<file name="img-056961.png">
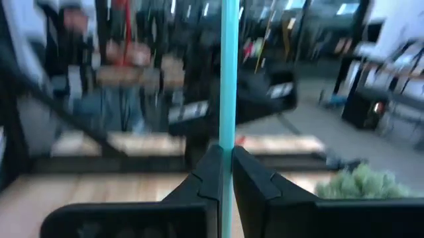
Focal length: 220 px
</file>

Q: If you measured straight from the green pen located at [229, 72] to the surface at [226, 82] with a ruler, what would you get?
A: 5 mm
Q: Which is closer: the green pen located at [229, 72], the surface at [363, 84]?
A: the green pen located at [229, 72]
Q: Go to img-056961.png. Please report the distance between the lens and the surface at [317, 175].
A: 509 mm
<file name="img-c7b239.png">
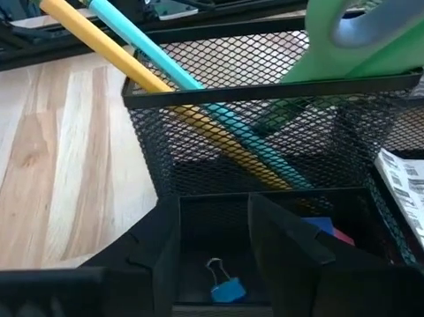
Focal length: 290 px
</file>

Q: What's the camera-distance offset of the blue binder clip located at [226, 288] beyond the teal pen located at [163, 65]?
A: 29 mm
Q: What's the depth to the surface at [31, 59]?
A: 332 mm
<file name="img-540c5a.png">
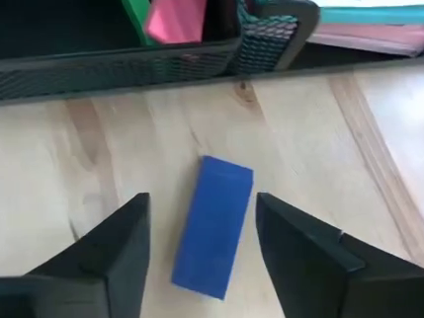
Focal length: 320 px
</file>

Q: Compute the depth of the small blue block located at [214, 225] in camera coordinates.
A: 118 mm
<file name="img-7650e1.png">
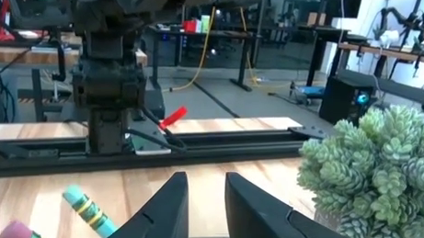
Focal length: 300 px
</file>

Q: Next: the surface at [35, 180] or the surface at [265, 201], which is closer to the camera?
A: the surface at [265, 201]
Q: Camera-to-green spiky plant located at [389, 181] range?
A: 210 mm
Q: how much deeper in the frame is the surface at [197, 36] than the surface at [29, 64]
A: 2651 mm
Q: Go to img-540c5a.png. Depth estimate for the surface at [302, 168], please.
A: 132 mm
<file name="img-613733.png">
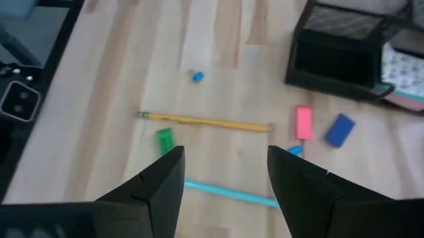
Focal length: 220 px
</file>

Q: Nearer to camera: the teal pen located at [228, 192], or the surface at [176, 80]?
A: the teal pen located at [228, 192]
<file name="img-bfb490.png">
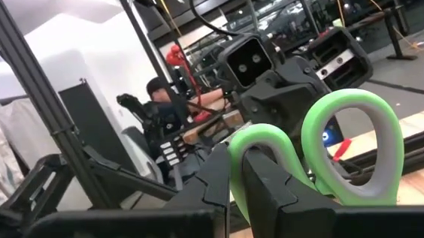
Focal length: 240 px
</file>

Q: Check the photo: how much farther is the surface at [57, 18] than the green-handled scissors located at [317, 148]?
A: 3466 mm
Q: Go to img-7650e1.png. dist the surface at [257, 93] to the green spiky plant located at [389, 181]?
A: 3890 mm
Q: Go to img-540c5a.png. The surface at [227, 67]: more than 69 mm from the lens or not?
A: yes
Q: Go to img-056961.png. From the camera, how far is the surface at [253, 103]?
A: 215 mm
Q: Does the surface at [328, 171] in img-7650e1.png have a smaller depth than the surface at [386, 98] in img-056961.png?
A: yes
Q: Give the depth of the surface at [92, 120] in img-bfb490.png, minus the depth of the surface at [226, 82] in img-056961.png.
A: 3245 mm
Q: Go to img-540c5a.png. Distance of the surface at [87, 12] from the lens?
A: 128 mm
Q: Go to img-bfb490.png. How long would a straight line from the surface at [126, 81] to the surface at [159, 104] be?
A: 2235 mm
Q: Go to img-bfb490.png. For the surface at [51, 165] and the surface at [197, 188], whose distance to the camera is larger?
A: the surface at [51, 165]
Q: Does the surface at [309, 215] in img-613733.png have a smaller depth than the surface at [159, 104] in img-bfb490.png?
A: yes
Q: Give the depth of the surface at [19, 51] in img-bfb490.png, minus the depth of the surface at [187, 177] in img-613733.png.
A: 165 mm
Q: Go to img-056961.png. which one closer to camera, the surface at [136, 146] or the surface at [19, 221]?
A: the surface at [19, 221]
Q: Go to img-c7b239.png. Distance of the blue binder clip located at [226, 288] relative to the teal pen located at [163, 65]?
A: 109 mm
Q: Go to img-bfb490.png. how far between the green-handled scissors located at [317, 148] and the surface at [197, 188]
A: 64 mm
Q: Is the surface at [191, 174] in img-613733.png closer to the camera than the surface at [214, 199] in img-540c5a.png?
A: no
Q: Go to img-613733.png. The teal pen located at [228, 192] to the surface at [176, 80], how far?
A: 172 mm
